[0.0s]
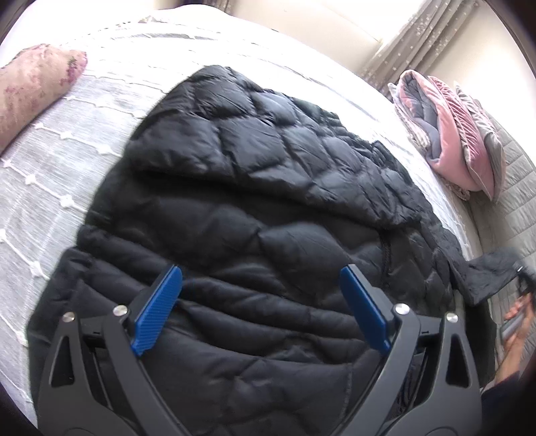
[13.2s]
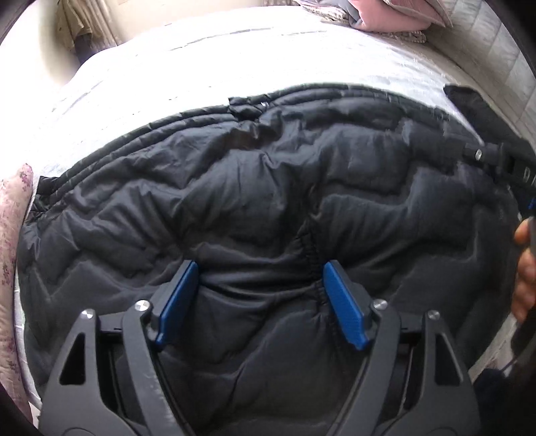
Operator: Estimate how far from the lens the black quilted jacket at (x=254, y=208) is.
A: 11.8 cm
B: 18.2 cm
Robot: A
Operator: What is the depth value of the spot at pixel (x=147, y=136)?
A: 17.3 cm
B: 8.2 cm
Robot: A
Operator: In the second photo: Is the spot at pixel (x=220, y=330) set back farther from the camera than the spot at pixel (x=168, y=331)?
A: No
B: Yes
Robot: B
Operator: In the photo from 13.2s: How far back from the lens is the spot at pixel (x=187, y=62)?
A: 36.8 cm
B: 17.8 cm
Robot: A
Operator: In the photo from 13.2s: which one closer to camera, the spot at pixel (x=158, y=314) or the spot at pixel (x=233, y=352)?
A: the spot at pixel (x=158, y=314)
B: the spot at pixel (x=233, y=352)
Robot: A
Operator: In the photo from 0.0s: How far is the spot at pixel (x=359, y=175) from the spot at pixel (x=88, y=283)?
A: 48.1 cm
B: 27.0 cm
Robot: B
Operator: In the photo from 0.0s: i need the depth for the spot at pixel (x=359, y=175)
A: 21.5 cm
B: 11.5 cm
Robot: A
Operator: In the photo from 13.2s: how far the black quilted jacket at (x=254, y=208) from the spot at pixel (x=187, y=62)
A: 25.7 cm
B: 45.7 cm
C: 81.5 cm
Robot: B
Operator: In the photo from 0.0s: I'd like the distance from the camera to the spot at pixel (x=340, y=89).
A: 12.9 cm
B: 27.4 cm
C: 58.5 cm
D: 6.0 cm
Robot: C
